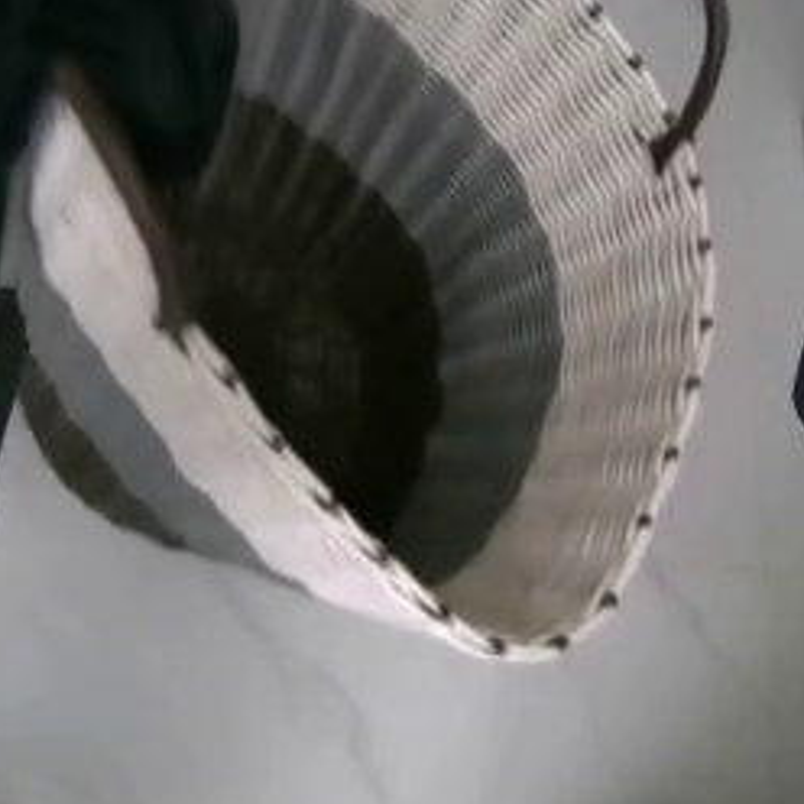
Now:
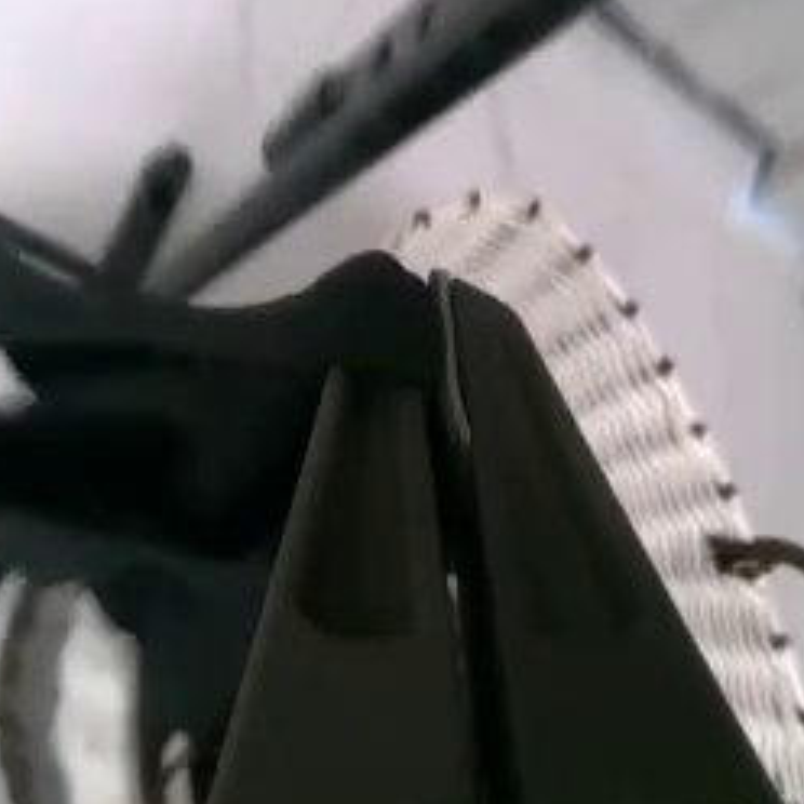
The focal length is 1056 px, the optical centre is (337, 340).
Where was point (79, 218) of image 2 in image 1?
out of view
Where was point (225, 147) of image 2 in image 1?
out of view
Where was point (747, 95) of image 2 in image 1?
out of view
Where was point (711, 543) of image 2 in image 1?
out of view
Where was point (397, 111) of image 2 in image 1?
out of view
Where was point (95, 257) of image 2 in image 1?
out of view
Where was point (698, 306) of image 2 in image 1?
out of view
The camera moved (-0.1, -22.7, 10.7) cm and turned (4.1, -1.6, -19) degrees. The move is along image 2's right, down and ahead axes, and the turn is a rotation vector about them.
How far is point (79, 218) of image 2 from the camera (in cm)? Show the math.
In image 1: out of view, so can't triangulate
Depth ≈ 86.0 cm
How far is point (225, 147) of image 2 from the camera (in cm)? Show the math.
In image 1: out of view, so can't triangulate
Depth ≈ 93.4 cm
